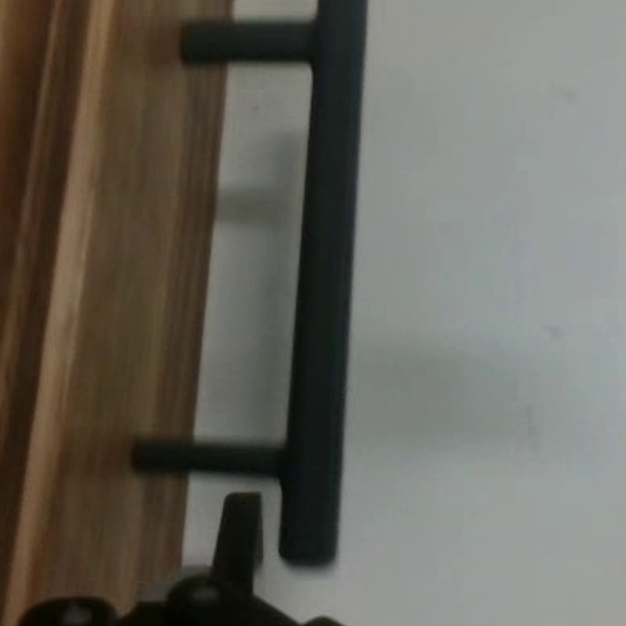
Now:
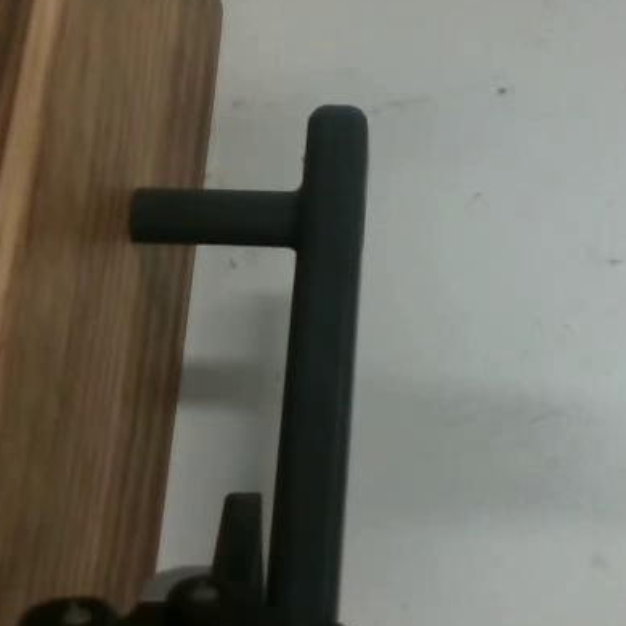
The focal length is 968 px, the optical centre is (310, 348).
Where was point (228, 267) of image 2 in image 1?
[253, 111]
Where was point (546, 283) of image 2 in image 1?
[521, 117]
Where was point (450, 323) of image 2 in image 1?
[441, 153]
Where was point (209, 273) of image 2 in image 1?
[237, 120]
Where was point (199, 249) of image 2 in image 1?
[228, 100]
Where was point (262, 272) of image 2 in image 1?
[282, 117]
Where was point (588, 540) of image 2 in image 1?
[553, 318]
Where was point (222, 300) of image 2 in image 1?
[249, 142]
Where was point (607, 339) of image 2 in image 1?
[571, 161]
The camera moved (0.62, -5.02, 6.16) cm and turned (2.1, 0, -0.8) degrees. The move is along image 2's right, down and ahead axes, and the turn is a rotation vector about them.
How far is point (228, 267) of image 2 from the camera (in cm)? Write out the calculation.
Match in image 1: (253, 111)
Lens distortion: small
Corrected for the turn = (253, 111) rotated by (-2.1, 0, 0.8) degrees = (257, 148)
Shift in y = 148 - 267 = -119 px
Pixels from centre = 148 - 348 = -200 px
Depth = (focal length * move down - pixels from centre * move ahead) / shift = (968 * (-5.02) - (-200) * 6.16) / (-119) = (-4859.36 - (-1232)) / (-119) = -3627.36 / (-119) = 30.5 cm
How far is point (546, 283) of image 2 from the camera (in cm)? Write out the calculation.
Match in image 1: (521, 117)
Lens distortion: small
Corrected for the turn = (521, 117) rotated by (-2.1, 0, 0.8) degrees = (522, 157)
Shift in y = 157 - 283 = -126 px
Pixels from centre = 157 - 348 = -191 px
Depth = (focal length * move down - pixels from centre * move ahead) / shift = (968 * (-5.02) - (-191) * 6.16) / (-126) = (-4859.36 - (-1176.56)) / (-126) = -3682.8 / (-126) = 29.2 cm
